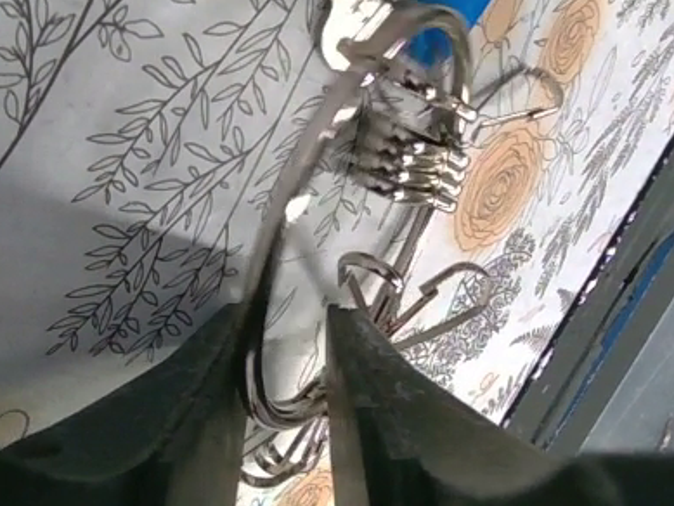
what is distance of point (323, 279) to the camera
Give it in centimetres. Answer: about 16.8 centimetres
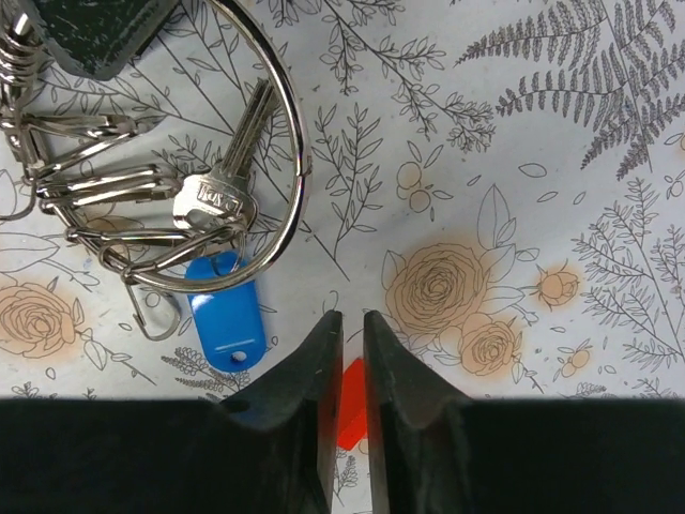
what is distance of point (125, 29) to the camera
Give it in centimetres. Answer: about 10.5 centimetres
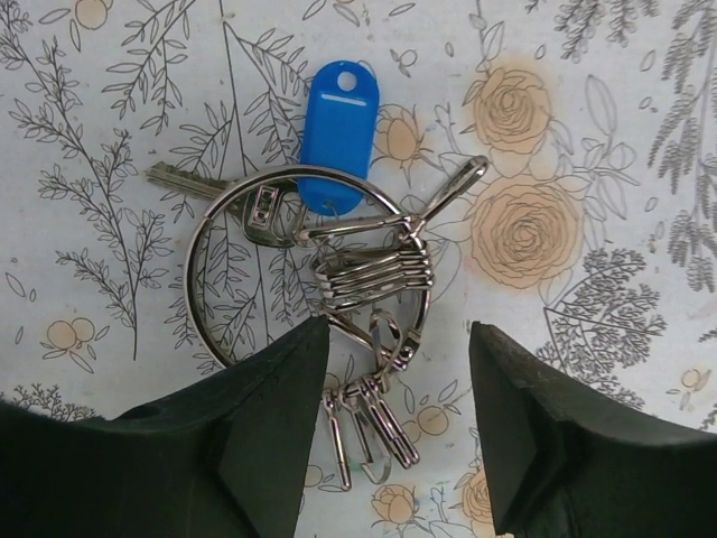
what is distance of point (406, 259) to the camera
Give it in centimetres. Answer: about 16.2 centimetres
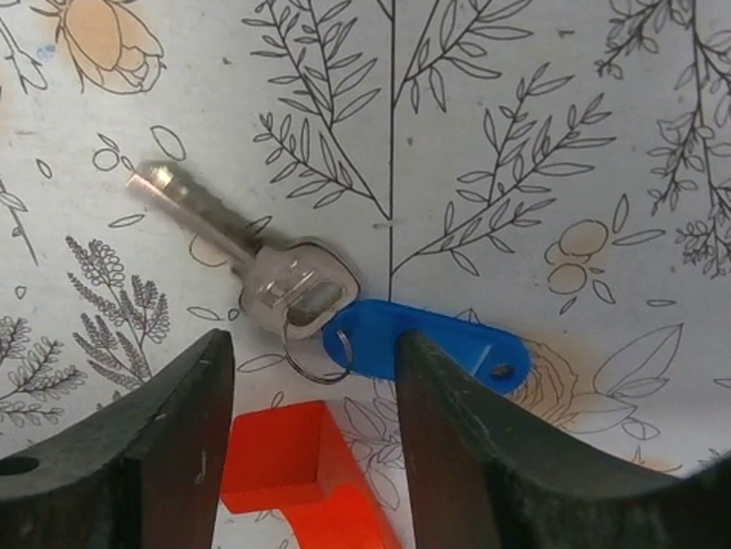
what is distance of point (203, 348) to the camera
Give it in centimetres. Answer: about 12.5 centimetres
